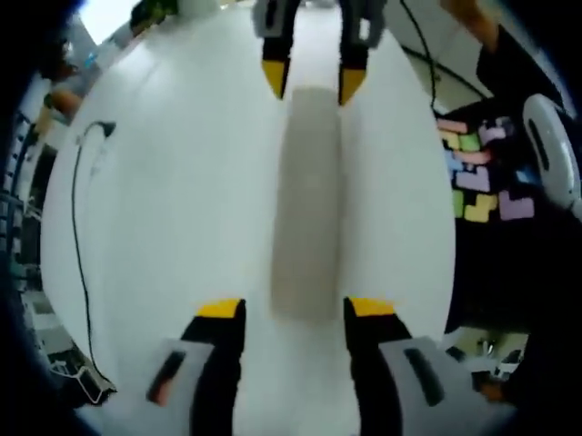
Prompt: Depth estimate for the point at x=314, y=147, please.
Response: I'd say 19.5 cm.

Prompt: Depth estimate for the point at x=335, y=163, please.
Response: I'd say 19.1 cm.

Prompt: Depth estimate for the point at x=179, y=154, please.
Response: I'd say 19.6 cm.

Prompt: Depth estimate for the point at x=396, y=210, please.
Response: I'd say 18.3 cm.

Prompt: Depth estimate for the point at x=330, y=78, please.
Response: I'd say 22.3 cm.

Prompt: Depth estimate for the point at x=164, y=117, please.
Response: I'd say 21.1 cm.

